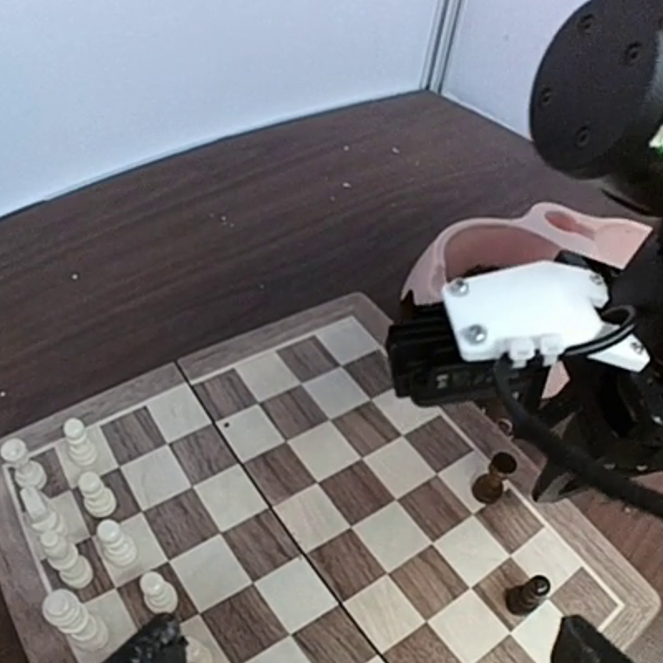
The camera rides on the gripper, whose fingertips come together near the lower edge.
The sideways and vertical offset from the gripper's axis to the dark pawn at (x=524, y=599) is 7 cm right and 12 cm down.
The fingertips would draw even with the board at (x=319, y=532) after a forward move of 15 cm.
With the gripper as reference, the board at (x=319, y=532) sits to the left.
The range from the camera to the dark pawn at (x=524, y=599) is 24 cm.
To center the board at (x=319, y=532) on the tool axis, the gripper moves 3 cm left and 10 cm down.
